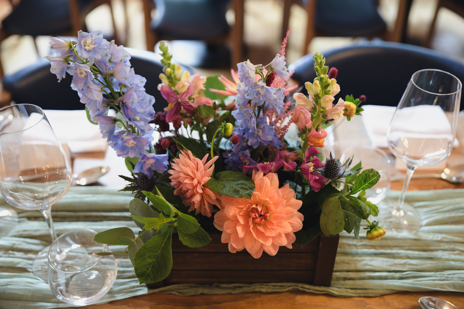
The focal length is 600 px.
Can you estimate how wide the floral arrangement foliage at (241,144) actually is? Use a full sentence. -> The true width of the floral arrangement foliage at (241,144) is 0.448 metres.
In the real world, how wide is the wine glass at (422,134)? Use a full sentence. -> For the wine glass at (422,134), the width is 0.096 metres.
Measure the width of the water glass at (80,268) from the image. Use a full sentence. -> The water glass at (80,268) is roughly 0.095 metres across.
